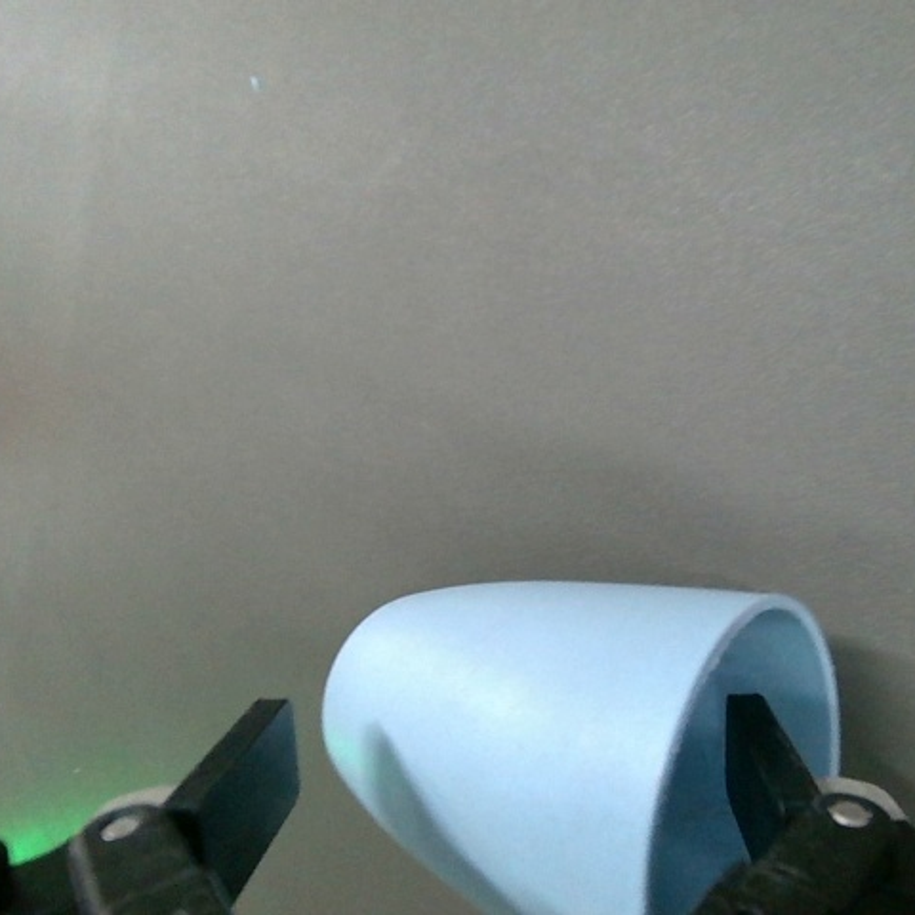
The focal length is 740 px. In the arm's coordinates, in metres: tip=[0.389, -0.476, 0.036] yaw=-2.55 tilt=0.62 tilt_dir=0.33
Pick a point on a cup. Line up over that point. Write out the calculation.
Cup: at (555, 727)
Going straight down, the gripper lands at: (514, 745)
Offset right in the image ≈ 0.032 m
Offset up in the image ≈ 0.016 m
Image right, in the arm's axes = (cos(yaw), sin(yaw)) = (cos(-2.55), sin(-2.55)) = (-0.830, -0.558)
Image up, in the arm's axes = (-sin(yaw), cos(yaw)) = (0.558, -0.830)
Move = offset right × image right + offset up × image up = 0.032 × (-0.830, -0.558) + 0.016 × (0.558, -0.830) = (-0.018, -0.031) m
Target = tip + move = (0.389, -0.476) + (-0.018, -0.031) = (0.371, -0.507) m
Distance to move = √((-0.018)² + (-0.031)²) = 0.036 m
Already lined up (within 0.02 m)? 0.036 ≥ 0.02, so no
